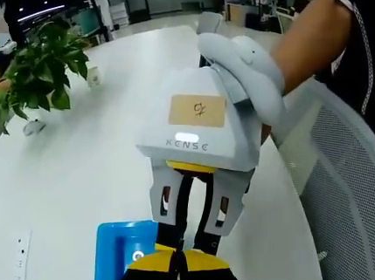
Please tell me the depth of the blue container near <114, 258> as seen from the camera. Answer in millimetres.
Roughly 227 mm from the viewpoint.
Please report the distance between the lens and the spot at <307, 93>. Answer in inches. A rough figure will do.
Close to 12 in.
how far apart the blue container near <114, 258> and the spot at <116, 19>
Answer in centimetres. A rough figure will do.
roughly 696 cm
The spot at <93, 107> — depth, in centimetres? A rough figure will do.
Depth: 56 cm.
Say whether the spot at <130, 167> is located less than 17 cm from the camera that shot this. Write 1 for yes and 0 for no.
0
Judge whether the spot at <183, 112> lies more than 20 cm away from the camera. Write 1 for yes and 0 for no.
0
